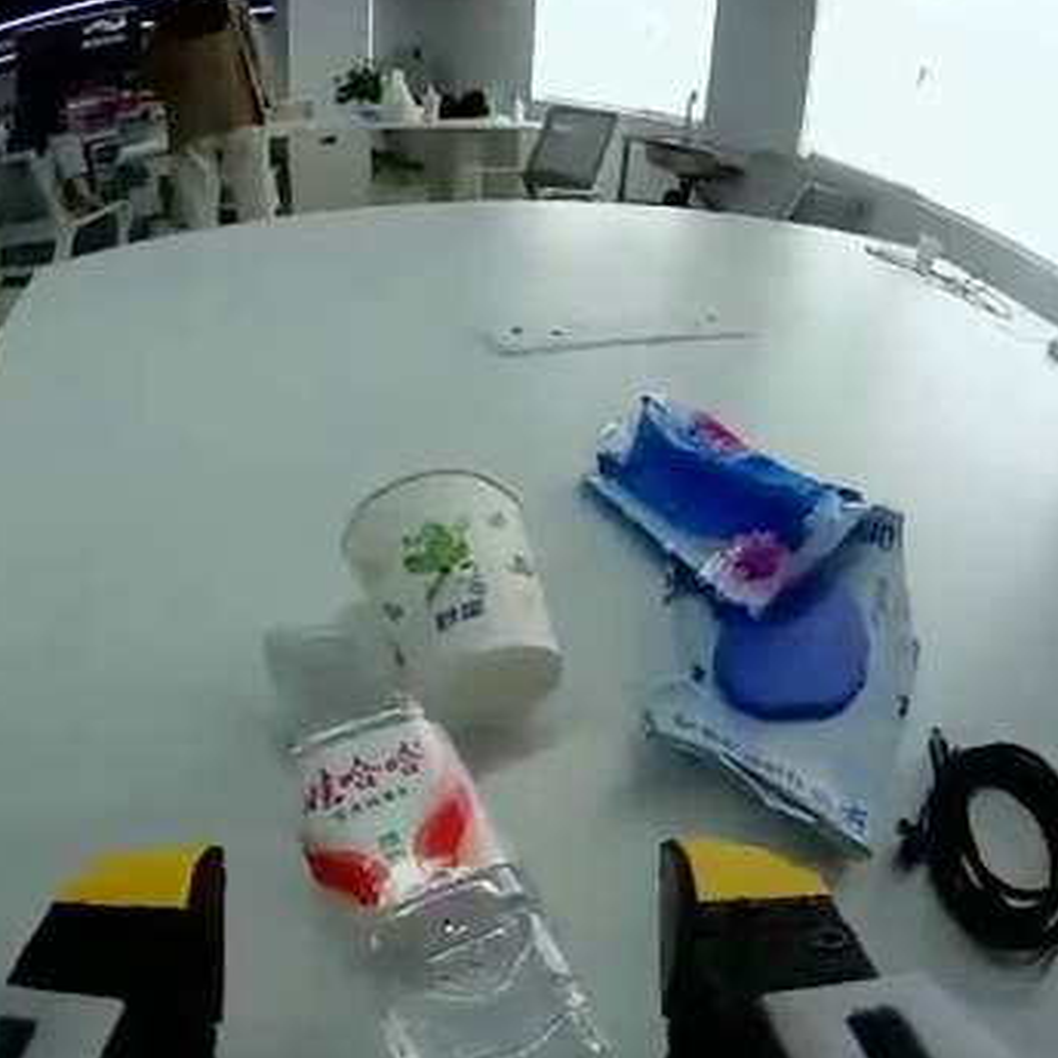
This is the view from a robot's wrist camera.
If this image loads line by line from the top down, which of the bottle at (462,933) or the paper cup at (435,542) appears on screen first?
the paper cup
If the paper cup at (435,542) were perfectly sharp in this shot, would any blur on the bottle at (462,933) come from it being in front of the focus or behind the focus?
in front of the focus
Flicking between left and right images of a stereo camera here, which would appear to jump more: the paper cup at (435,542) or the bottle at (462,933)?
the bottle
